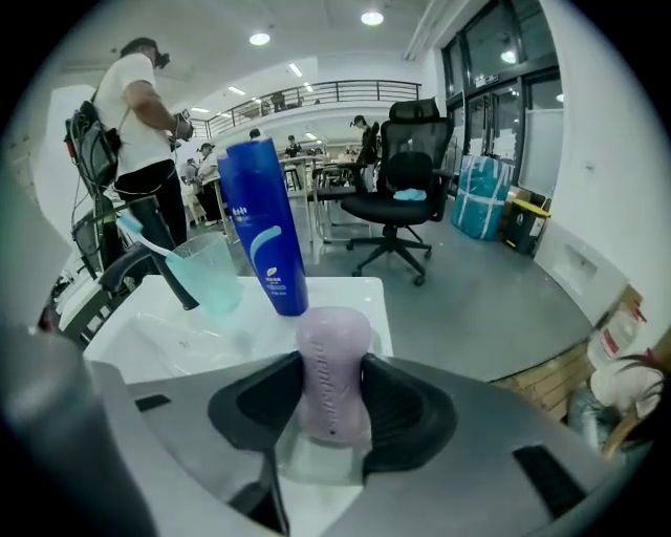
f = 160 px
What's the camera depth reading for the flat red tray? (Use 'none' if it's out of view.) none
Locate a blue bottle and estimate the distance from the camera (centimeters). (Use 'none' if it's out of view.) [264, 226], 11.8 cm
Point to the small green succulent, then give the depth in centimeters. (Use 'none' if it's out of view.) none
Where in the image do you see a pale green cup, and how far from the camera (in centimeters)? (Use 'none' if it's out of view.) [211, 276], 15.5 cm
